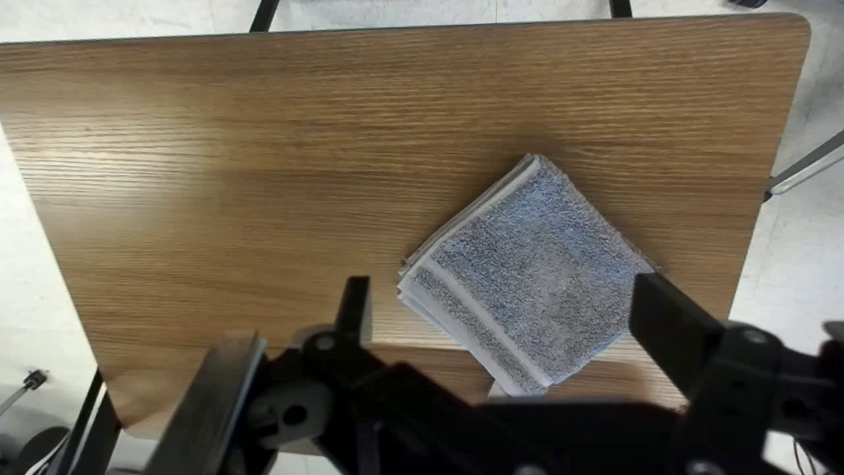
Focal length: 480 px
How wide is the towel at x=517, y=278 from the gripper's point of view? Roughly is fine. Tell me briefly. Probably around 17 centimeters.
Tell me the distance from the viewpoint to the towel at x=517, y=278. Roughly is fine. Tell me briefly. I'd estimate 42 centimeters.
